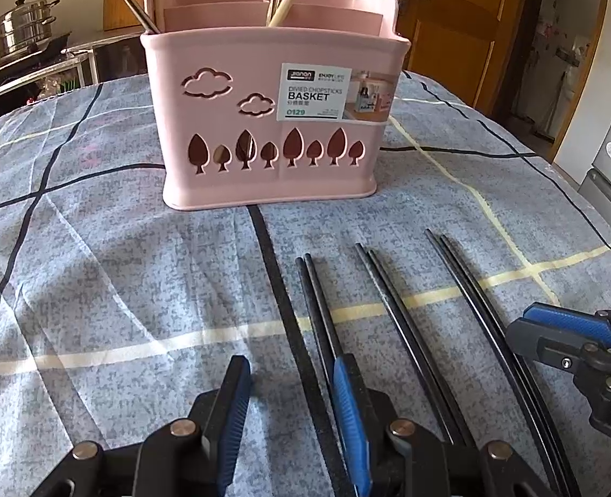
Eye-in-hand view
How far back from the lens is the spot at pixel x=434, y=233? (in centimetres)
20.5 centimetres

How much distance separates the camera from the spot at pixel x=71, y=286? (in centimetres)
14.1 centimetres

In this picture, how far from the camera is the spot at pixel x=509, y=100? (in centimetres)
258.9 centimetres

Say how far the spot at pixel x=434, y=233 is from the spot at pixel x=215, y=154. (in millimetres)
144 millimetres

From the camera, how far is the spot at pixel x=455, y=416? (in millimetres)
118 millimetres

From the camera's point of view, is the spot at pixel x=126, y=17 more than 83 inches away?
no

